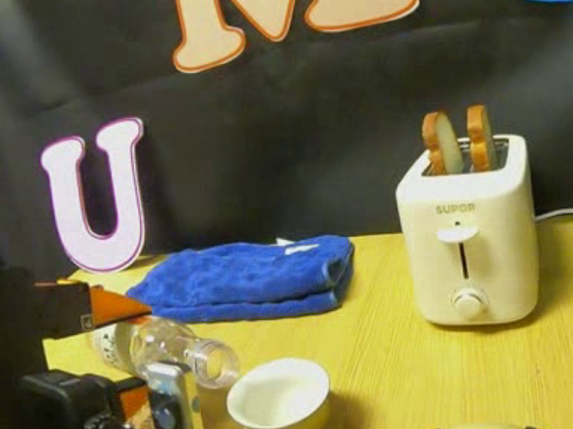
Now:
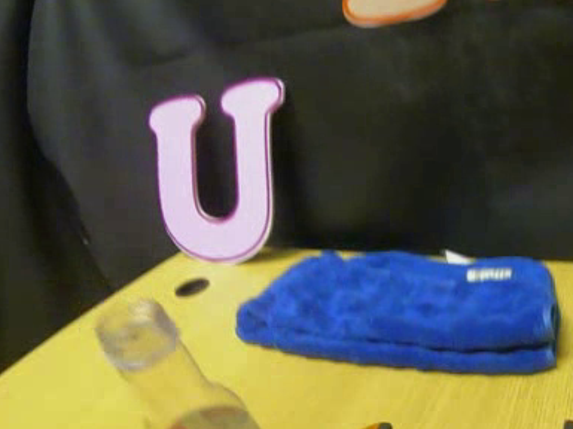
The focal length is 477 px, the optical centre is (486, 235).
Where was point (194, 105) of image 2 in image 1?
[75, 144]
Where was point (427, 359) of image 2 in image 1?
[251, 311]
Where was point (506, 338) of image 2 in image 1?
[300, 288]
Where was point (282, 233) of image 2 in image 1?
[155, 241]
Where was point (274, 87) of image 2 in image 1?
[135, 124]
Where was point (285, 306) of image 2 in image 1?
[155, 289]
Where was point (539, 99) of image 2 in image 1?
[320, 111]
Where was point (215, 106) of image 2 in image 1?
[92, 144]
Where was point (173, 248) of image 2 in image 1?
[72, 265]
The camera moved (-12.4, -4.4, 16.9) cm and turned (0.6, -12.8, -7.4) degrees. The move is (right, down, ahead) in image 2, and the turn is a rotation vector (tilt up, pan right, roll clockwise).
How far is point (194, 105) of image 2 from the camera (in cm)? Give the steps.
Same point in image 1: (75, 144)
Lens distortion: too large to triangulate
Estimated depth: about 63.0 cm
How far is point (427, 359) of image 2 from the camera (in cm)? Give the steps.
Same point in image 1: (251, 311)
Lens distortion: too large to triangulate
Estimated depth: about 41.7 cm
